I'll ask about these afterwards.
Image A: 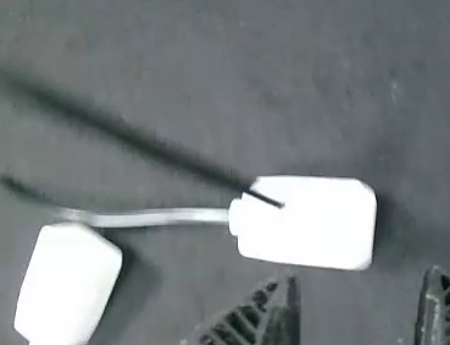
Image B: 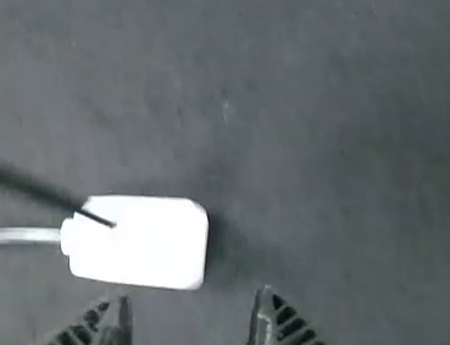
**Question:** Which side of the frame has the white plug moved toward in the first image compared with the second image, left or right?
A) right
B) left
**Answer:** A

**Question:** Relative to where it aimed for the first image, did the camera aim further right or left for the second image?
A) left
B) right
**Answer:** B

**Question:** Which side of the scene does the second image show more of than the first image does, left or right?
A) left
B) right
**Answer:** B

